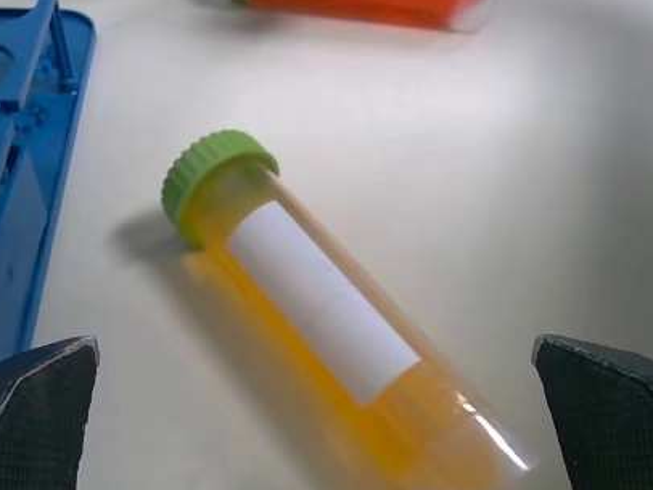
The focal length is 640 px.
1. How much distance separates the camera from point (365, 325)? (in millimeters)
148 millimeters.
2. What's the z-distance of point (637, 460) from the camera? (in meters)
0.076 meters.
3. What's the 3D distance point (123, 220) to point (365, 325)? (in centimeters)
8.8 centimeters.
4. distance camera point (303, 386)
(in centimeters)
16.2 centimeters.
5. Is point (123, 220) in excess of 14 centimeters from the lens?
Yes.
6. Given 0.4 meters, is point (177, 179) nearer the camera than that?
Yes.
